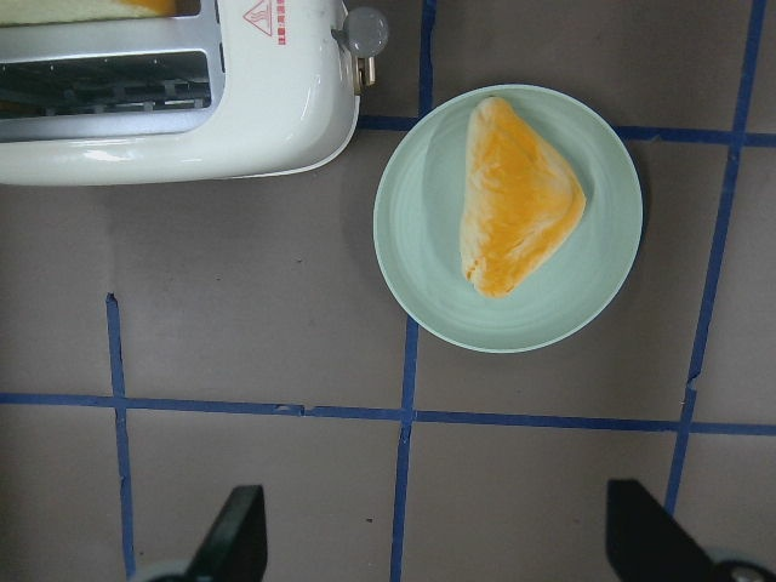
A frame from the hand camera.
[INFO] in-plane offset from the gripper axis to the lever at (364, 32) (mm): left 26, up 174
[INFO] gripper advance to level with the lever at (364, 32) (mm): 145
